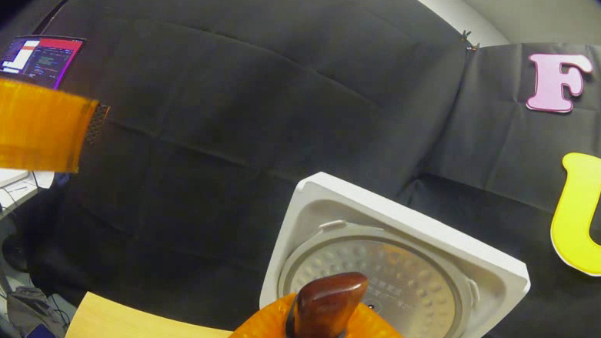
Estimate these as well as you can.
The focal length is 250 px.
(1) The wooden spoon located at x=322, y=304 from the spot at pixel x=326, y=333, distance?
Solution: 18 mm
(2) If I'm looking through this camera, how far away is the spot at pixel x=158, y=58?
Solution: 613 mm
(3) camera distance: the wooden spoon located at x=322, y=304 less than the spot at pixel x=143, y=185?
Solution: yes
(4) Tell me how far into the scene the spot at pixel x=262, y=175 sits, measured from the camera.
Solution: 829 mm
